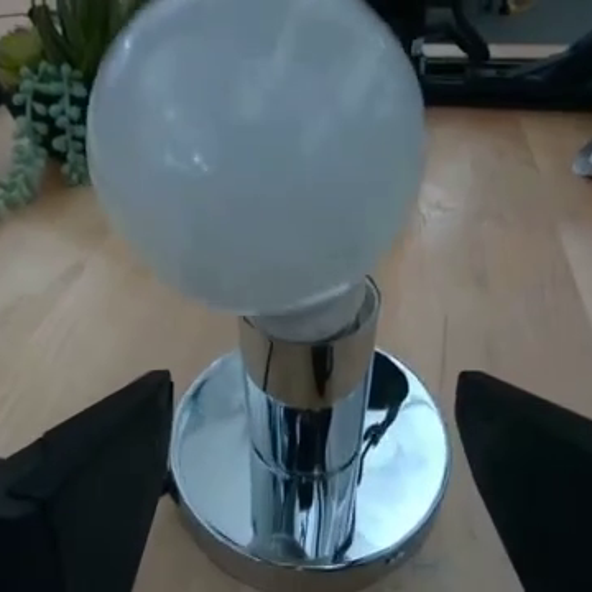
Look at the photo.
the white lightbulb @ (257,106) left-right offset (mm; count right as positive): -11
